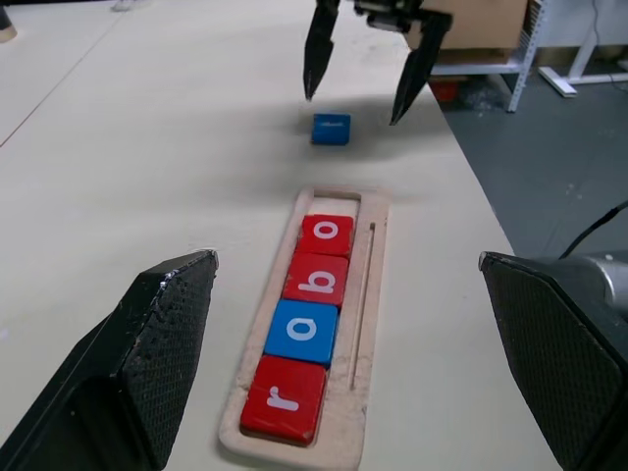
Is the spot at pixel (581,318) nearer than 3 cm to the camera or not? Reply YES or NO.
NO

